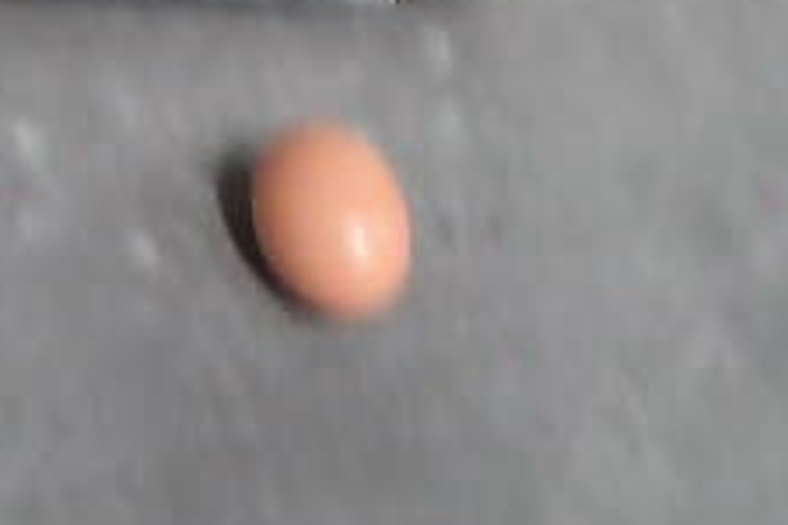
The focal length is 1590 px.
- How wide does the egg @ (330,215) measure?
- 4.4 cm.
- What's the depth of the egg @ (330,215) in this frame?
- 44.6 cm.
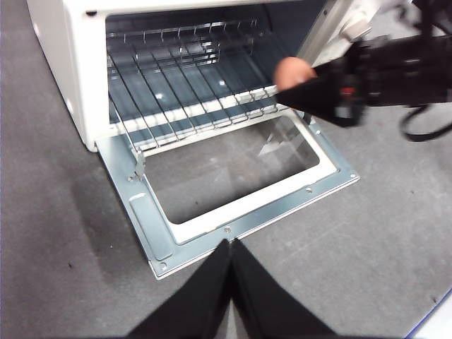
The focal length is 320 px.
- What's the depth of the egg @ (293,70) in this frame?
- 34.1 cm.
